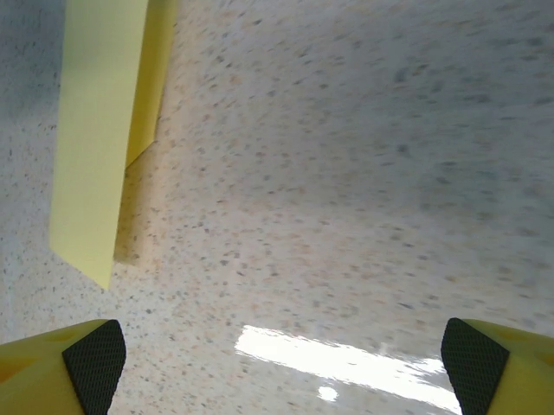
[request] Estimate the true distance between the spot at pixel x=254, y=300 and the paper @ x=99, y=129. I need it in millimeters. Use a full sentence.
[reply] The vector from the spot at pixel x=254, y=300 to the paper @ x=99, y=129 has a length of 154 mm.
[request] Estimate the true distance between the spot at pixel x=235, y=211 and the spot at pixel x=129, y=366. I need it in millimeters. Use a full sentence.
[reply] The vector from the spot at pixel x=235, y=211 to the spot at pixel x=129, y=366 has a length of 139 mm.
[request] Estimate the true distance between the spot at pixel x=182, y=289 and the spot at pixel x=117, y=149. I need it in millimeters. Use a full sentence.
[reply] The vector from the spot at pixel x=182, y=289 to the spot at pixel x=117, y=149 has a length of 98 mm.
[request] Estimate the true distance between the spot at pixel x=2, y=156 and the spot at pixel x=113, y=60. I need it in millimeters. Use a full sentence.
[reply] The vector from the spot at pixel x=2, y=156 to the spot at pixel x=113, y=60 has a length of 162 mm.
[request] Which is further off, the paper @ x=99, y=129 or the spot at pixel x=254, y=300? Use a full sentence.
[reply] Between the spot at pixel x=254, y=300 and the paper @ x=99, y=129, the one that lies farther from the camera is the paper @ x=99, y=129.
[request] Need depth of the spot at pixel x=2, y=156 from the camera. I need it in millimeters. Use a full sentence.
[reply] The distance from the camera to the spot at pixel x=2, y=156 is 294 mm.
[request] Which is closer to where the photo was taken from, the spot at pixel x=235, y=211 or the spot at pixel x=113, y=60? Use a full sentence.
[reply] When the spot at pixel x=235, y=211 and the spot at pixel x=113, y=60 are compared by distance to the camera, the closer is the spot at pixel x=235, y=211.
